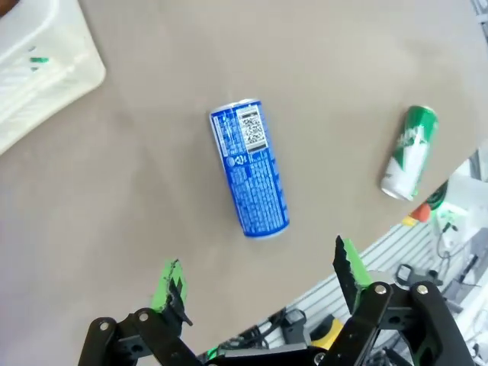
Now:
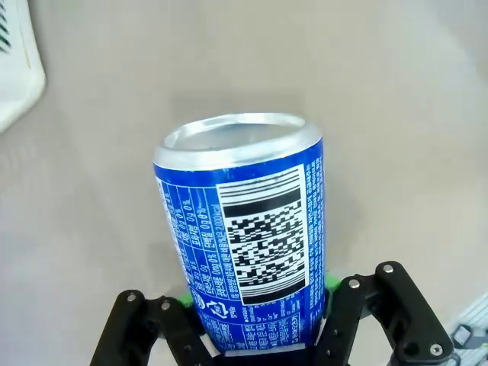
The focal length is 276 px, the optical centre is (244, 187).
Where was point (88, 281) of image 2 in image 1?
[132, 211]
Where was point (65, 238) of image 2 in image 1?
[117, 179]
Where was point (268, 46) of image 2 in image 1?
[249, 58]
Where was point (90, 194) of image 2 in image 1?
[140, 146]
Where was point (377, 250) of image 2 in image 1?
[316, 176]
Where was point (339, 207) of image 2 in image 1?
[291, 148]
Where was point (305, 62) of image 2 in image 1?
[269, 67]
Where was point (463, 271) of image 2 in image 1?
[381, 196]
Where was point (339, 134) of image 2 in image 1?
[288, 107]
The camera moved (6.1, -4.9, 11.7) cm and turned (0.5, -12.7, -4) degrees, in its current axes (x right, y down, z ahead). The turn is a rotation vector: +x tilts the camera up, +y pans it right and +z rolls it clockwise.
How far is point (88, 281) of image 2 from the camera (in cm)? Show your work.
In image 1: (132, 211)
Lens distortion: too large to triangulate
Estimated depth ≈ 17.6 cm
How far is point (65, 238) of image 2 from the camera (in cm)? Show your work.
In image 1: (117, 179)
Lens distortion: too large to triangulate
Estimated depth ≈ 16.9 cm
